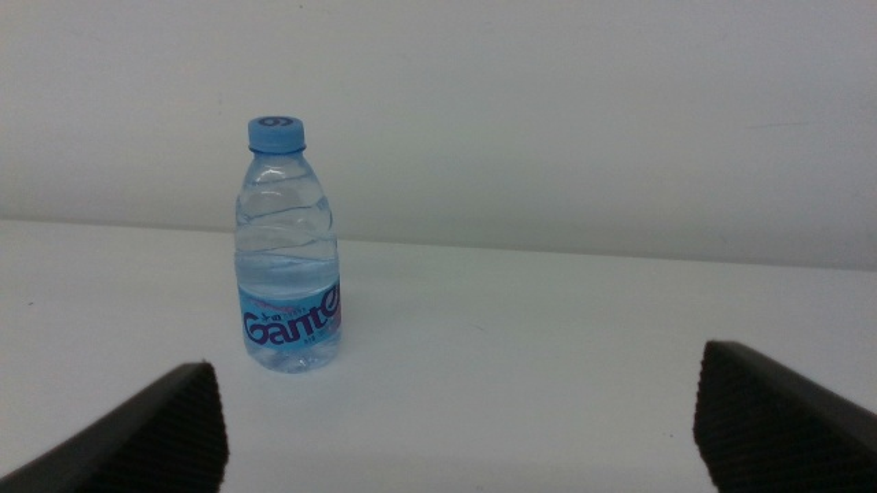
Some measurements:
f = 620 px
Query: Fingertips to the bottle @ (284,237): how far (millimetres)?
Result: Approx. 289 millimetres.
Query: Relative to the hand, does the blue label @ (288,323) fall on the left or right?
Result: Left.
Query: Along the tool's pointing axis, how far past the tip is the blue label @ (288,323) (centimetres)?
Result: Approx. 26.3 centimetres.
